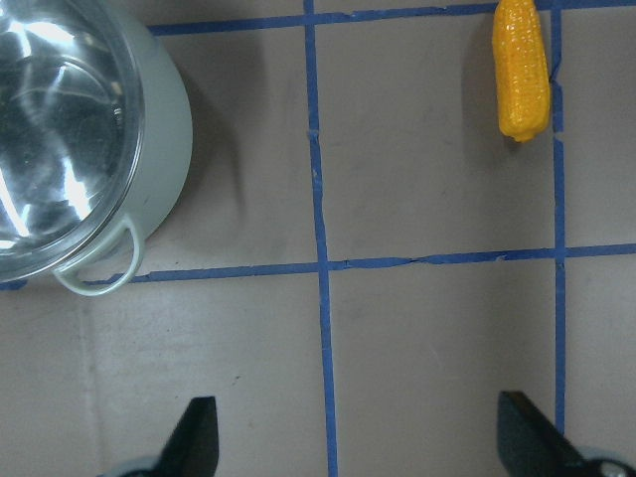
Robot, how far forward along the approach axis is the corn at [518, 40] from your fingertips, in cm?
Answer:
Around 26.1 centimeters to go.
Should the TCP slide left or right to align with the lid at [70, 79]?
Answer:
left
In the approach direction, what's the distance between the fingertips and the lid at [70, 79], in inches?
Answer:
Approximately 10.0 inches.
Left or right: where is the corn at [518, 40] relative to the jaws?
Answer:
Going by the photo, right.
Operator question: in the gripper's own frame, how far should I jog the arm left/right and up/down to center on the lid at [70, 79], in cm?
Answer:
The alignment correction needed for the lid at [70, 79] in the gripper's own frame is 23.0 centimeters left and 17.4 centimeters up.
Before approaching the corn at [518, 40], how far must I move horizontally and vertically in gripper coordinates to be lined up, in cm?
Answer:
Move the gripper 16.1 centimeters right and 20.9 centimeters up.
